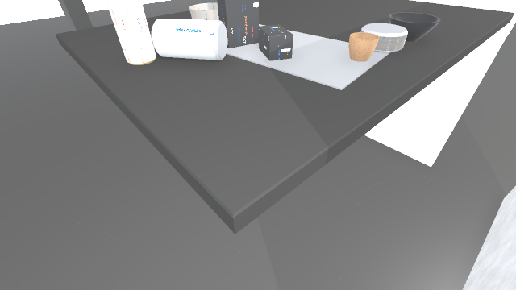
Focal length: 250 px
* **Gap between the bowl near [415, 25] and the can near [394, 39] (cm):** 1
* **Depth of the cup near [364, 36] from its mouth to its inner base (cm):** 3
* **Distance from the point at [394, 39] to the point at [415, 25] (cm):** 8
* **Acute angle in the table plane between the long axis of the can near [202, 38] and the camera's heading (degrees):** 78
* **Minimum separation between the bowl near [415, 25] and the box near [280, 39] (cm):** 24
